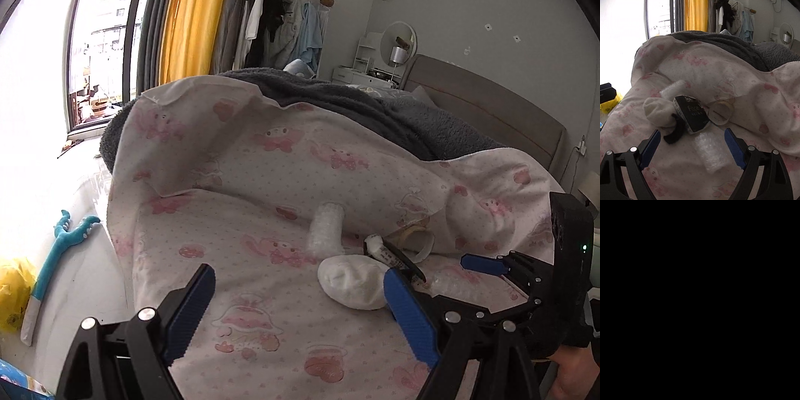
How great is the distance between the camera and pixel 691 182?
0.306ft

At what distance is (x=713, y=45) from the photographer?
0.263 meters

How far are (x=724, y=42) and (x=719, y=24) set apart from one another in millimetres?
1444

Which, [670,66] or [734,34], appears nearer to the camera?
[670,66]

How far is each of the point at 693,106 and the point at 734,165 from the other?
0.131m

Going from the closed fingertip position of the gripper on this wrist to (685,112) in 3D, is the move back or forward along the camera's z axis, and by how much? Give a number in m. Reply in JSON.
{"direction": "forward", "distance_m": 0.029}

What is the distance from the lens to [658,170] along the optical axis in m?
0.100

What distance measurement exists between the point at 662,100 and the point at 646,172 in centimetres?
13.5

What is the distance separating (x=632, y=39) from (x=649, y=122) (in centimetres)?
185.9

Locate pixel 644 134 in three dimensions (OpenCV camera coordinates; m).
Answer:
(-0.101, 0.063, 0.143)

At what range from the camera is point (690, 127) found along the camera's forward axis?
0.478ft

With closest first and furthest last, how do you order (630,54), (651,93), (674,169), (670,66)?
(674,169) < (651,93) < (670,66) < (630,54)

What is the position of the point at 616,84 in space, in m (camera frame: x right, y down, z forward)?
(-1.167, -0.240, 0.931)

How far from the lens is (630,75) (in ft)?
4.121

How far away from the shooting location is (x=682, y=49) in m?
0.293

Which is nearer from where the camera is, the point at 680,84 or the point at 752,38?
the point at 680,84

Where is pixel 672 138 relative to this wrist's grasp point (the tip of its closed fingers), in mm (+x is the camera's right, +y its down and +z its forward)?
(-37, 23, 19)

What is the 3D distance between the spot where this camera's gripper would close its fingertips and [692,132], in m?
0.020

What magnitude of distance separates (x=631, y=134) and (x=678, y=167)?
0.110m

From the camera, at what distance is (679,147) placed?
0.452 feet

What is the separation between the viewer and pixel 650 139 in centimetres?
8.1

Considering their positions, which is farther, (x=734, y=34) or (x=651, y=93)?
(x=734, y=34)

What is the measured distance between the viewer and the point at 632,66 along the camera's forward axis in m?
0.319

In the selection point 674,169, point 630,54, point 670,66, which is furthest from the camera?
point 630,54

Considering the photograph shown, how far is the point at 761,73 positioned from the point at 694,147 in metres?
0.243

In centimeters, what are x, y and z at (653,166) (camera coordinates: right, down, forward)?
(-6.8, 10.1, 10.3)

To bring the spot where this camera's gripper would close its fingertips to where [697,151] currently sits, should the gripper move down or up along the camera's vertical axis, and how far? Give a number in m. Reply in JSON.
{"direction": "down", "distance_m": 0.038}
